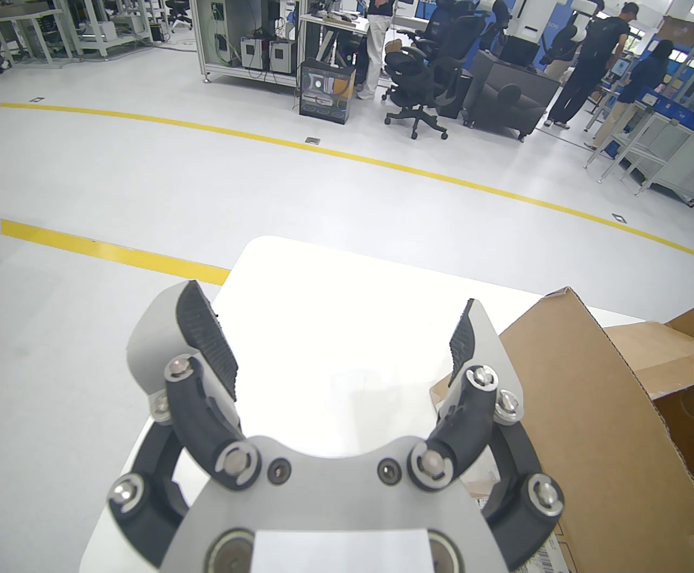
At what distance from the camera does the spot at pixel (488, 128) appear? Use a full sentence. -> From where the picture was taken, the spot at pixel (488, 128) is about 10.0 feet away.
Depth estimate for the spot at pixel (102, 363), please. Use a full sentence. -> The estimated depth of the spot at pixel (102, 363) from the camera is 3.1 feet.
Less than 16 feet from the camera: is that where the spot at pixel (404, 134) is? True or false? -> true
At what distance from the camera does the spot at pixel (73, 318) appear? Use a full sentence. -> Relative to the camera, the spot at pixel (73, 318) sits at a depth of 3.4 feet.
